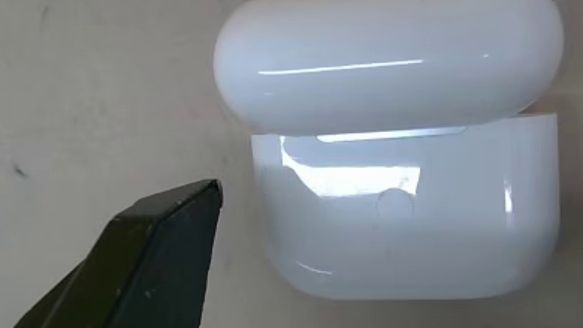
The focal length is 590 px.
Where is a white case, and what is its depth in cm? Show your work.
Location: (398, 155)
Opposite edges: (253, 139), (555, 133)
Size in pixels = √((555 - 253)² + (139 - 133)²) = 302 px
Physical size ≈ 4.8 cm
Depth = focal length · physical size / size in pixels = 590 · 4.8 / 302 = 9.4 cm
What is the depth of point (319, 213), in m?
0.10
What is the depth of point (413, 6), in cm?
8.1
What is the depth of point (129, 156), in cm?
12.1
